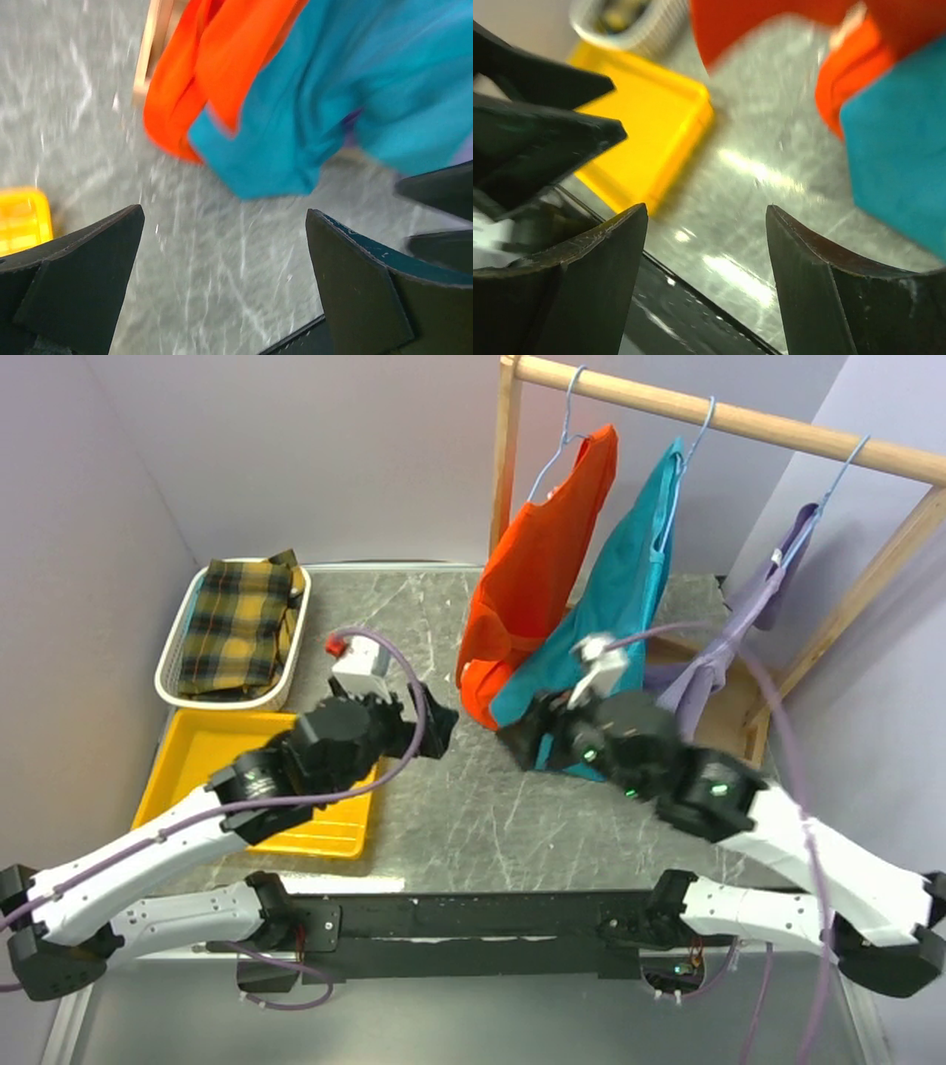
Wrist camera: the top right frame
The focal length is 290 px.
the teal shirt at (901,162) lateral side vs the fingertips:
right
gripper approach distance the teal shirt at (901,162):
14.3 cm
